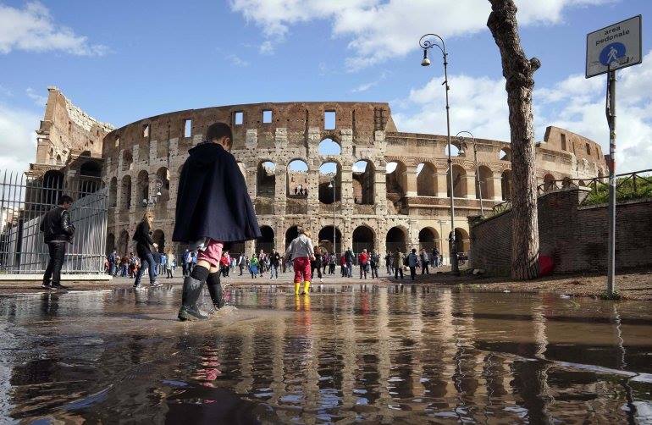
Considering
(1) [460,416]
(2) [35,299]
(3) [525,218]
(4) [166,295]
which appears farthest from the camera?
(3) [525,218]

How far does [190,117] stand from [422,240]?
64.0 ft

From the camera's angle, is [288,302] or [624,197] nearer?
[288,302]

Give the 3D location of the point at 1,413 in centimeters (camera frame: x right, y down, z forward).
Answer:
(-87, 54, 125)

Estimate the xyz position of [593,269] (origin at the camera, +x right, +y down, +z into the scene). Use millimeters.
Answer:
(7263, 1549, 12602)

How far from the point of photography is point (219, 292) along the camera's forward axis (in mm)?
4223

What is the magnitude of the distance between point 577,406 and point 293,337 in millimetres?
1725

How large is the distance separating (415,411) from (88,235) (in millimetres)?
11838

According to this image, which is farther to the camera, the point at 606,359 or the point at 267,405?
the point at 606,359

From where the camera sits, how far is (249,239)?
13.0ft

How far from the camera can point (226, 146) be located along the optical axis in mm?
4102

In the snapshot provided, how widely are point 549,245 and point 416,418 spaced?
14.1 m

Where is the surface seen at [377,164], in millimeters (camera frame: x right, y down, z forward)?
(3546, -3312, 32188)

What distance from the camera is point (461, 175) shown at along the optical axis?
3372 centimetres

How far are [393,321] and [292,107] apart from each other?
1183 inches

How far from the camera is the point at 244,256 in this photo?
2825 cm

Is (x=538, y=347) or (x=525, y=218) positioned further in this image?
(x=525, y=218)

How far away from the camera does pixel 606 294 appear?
6.46m

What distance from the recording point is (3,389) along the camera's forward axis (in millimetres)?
1485

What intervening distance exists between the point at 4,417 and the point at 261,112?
1279 inches

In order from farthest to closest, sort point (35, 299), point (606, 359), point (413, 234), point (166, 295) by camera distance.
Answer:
1. point (413, 234)
2. point (166, 295)
3. point (35, 299)
4. point (606, 359)

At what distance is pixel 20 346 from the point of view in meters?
2.33

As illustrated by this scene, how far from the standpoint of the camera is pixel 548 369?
1776 millimetres
